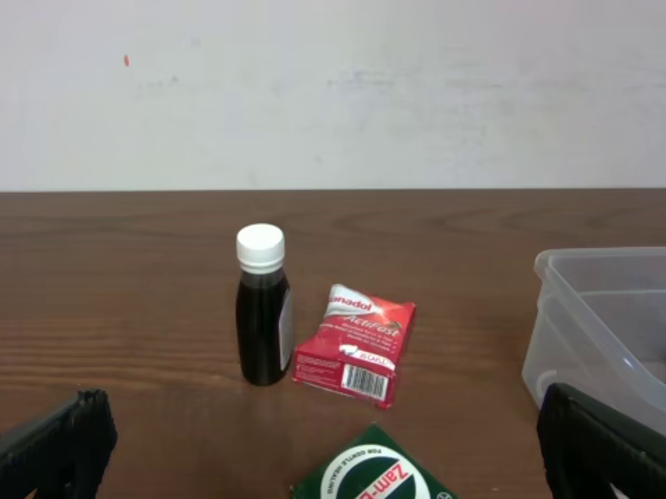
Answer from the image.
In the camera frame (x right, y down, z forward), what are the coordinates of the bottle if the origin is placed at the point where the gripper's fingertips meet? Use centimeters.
(-3.2, 1.2, 19.6)

